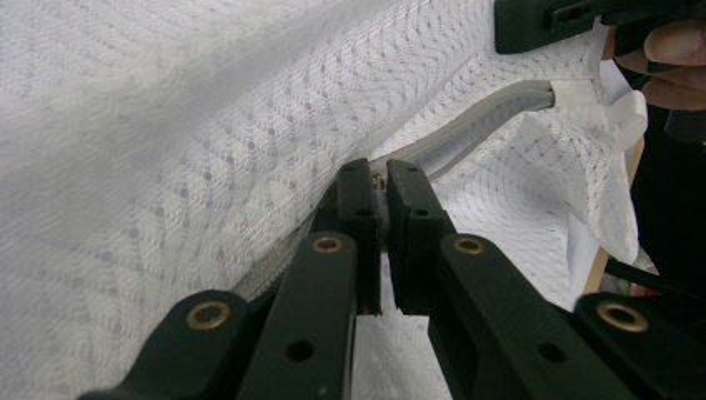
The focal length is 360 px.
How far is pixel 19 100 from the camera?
3.28 inches

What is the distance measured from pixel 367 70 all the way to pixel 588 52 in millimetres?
114

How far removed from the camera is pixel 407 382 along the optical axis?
10.3cm

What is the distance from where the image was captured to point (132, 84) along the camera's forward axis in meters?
0.095

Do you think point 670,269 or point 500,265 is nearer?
point 500,265

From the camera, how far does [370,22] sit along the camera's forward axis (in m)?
0.137

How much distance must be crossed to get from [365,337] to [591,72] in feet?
0.537

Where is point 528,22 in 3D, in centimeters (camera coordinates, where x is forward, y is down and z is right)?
(15.4, -7.6, 7.5)

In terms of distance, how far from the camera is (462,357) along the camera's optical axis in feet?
0.225

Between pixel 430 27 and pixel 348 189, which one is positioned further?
pixel 430 27

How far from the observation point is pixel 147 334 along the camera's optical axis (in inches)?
3.30

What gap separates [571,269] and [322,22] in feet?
0.538

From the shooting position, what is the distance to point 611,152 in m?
0.145

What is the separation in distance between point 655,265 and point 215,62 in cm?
183.4

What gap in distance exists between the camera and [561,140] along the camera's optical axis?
0.475ft

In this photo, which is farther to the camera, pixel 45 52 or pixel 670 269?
pixel 670 269

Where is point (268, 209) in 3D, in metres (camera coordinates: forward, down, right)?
(0.105, 0.003, -0.025)
